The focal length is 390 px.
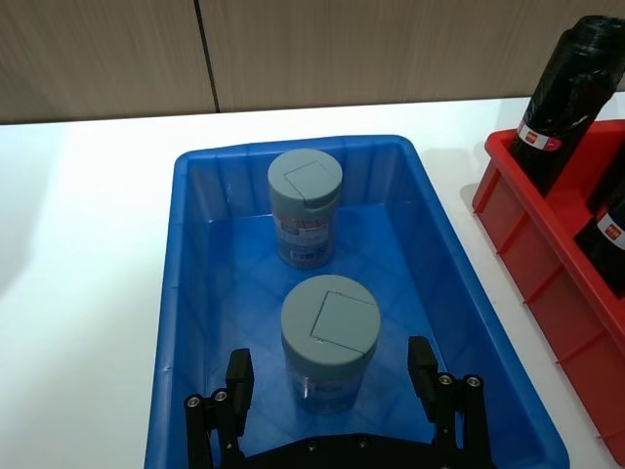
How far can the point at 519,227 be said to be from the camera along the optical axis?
0.916 feet

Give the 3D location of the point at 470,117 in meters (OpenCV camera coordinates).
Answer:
(0.179, -0.129, 0.439)

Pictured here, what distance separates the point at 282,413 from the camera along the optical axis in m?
0.229

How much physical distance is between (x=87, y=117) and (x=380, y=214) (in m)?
0.325

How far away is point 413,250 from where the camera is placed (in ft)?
0.921

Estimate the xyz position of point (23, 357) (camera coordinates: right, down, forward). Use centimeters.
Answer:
(-18.9, 8.3, 24.8)

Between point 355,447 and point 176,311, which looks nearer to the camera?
point 355,447

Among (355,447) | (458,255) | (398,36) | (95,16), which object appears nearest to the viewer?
(355,447)

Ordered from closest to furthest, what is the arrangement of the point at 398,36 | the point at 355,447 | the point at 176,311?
the point at 355,447
the point at 176,311
the point at 398,36

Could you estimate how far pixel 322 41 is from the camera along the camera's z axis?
0.383 metres

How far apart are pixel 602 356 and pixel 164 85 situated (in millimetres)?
425

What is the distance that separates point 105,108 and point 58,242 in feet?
0.554

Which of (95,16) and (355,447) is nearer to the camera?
(355,447)

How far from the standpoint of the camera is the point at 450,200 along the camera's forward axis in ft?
1.155

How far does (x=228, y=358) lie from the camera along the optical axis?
0.248 metres

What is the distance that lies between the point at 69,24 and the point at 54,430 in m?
0.325

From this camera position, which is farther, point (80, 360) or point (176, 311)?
point (80, 360)

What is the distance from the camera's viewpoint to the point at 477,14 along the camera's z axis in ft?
1.263

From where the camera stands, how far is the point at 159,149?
0.382 metres

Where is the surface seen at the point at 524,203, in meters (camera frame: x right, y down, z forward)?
(0.145, -0.018, 0.263)

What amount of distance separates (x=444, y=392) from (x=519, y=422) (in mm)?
52

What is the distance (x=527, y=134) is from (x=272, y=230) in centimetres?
19.8

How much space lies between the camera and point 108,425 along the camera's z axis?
0.225 m
